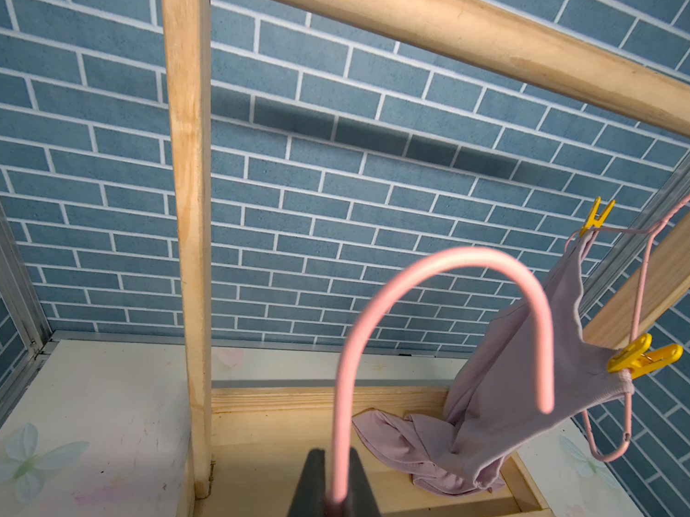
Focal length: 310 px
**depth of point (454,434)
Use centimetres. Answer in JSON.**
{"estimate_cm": 52.1}

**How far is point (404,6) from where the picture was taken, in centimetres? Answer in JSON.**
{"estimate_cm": 17.7}

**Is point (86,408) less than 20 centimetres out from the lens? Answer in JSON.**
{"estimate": false}

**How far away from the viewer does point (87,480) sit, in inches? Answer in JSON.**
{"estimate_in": 15.7}

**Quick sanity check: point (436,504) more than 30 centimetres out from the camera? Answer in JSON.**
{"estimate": true}

